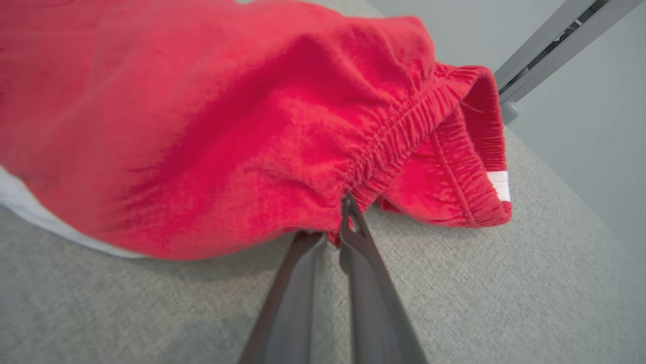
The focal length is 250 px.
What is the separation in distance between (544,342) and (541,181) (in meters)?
0.14

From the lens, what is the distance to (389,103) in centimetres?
9.9

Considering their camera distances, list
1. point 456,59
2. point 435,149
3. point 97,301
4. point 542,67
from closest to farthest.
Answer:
1. point 97,301
2. point 435,149
3. point 542,67
4. point 456,59

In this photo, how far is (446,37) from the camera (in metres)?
0.54

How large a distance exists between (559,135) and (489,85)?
21.08 inches

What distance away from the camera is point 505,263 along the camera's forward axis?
0.15 meters

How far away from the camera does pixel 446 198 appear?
12.7cm

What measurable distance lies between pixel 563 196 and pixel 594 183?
41.9 centimetres

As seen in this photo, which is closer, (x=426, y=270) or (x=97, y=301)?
(x=97, y=301)

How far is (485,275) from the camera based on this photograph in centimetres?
14.6

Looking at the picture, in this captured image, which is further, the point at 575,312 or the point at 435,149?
the point at 575,312

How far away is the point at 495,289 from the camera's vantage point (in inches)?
5.66

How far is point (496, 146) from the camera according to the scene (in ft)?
0.46

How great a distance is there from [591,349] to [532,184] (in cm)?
12.2

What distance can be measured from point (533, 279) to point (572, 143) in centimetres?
50.4

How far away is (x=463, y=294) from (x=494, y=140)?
8.9 cm

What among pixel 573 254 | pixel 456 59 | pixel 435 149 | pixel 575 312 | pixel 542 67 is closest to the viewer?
pixel 435 149

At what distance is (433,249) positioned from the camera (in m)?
0.14

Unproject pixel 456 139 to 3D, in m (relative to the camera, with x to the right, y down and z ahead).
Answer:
(0.066, -0.021, 0.123)

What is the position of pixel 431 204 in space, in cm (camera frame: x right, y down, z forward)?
(5.5, 1.1, 12.5)

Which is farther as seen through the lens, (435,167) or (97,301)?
(435,167)

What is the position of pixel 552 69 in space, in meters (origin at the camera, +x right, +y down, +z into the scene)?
(0.430, -0.211, 0.446)

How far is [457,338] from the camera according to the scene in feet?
0.41
